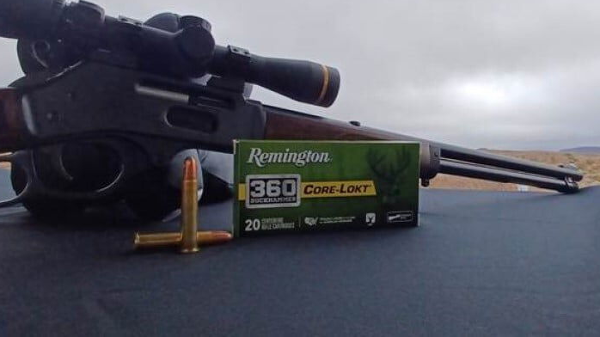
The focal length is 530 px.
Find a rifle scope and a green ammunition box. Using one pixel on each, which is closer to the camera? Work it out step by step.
Rifle scope: at (113, 33), depth ≈ 36.9 cm
Green ammunition box: at (323, 186), depth ≈ 41.0 cm
Compare the depths: 36.9 < 41.0
Answer: rifle scope
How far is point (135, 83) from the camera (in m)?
0.385
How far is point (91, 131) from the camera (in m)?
0.373
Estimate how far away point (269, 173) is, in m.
0.390
